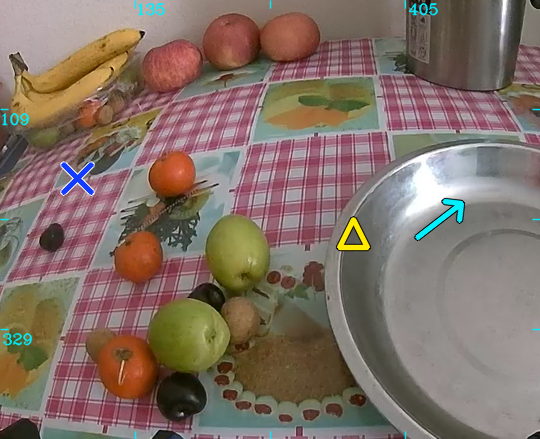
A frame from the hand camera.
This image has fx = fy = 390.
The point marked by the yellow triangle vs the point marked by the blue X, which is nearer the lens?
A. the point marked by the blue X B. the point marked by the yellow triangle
B
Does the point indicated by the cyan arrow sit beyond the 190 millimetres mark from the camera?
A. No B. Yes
B
